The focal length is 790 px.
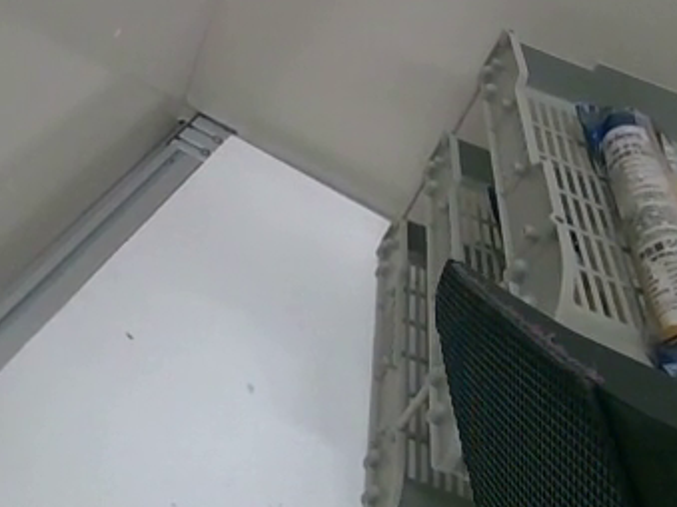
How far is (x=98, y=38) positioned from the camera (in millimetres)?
561

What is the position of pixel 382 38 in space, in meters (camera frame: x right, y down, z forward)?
(0.041, -0.203, 0.739)

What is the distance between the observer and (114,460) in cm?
51.9

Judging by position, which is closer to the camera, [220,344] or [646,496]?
[646,496]

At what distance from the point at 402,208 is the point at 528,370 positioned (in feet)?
2.477

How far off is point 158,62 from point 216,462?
37.0 cm

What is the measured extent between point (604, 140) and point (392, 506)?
0.305 m

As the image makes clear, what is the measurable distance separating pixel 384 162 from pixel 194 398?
35.0cm

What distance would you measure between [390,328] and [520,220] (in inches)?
8.19

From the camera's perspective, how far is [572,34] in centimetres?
68.6

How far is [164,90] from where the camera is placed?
765mm

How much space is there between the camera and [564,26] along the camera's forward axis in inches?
26.92

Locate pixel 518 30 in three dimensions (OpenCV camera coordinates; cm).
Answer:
(15.6, -19.6, 69.6)

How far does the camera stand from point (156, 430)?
0.548 m

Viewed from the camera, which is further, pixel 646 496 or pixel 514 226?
pixel 514 226

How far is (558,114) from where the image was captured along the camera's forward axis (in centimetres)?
64.1

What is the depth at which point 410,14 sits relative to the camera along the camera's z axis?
2.352ft

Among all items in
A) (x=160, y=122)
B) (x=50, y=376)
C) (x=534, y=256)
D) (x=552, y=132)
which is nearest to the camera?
(x=534, y=256)

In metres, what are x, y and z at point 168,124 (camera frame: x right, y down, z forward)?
(-0.185, -0.140, 0.833)

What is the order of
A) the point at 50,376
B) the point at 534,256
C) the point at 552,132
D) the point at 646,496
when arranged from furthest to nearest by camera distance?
the point at 552,132 → the point at 50,376 → the point at 534,256 → the point at 646,496

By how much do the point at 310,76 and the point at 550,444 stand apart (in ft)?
2.354

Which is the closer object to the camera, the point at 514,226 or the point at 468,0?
the point at 514,226

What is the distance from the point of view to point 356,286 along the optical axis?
0.737 m
